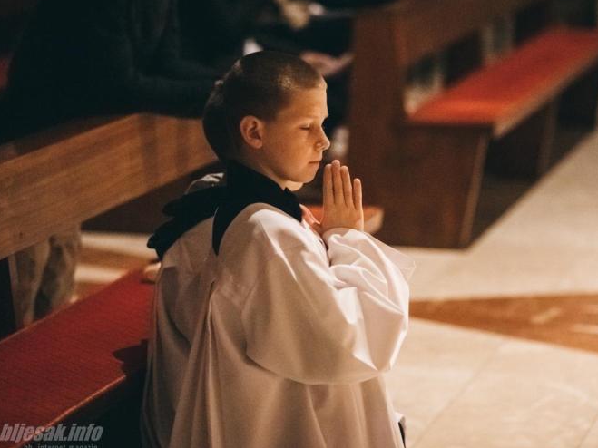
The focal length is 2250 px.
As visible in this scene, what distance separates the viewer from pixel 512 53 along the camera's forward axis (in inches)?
469

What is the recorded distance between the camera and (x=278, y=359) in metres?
4.33

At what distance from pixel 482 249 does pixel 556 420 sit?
115 inches

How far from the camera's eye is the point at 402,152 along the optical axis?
31.1 feet

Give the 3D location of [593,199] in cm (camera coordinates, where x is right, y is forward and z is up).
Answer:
(139, 1063, 11)

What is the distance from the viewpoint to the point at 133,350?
527 cm

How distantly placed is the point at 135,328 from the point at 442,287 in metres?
3.20

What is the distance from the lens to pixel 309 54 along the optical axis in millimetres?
10764

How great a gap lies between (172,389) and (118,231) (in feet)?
16.4

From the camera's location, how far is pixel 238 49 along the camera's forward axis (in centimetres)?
934

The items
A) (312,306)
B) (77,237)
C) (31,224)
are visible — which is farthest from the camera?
(77,237)

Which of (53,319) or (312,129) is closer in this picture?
(312,129)

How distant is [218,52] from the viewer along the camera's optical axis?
9.15 m

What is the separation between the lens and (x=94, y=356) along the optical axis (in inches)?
204

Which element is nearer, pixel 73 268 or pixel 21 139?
pixel 21 139

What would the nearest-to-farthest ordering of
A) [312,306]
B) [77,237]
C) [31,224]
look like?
1. [312,306]
2. [31,224]
3. [77,237]

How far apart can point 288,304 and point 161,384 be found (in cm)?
70

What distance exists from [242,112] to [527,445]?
6.67 ft

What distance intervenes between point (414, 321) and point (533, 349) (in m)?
0.62

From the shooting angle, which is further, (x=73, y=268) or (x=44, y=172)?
(x=73, y=268)

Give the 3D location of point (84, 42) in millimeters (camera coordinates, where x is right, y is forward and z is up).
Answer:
(-583, 6128, 495)

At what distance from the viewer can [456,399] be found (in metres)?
6.77

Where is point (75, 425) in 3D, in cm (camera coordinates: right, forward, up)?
(-48, 484, -43)
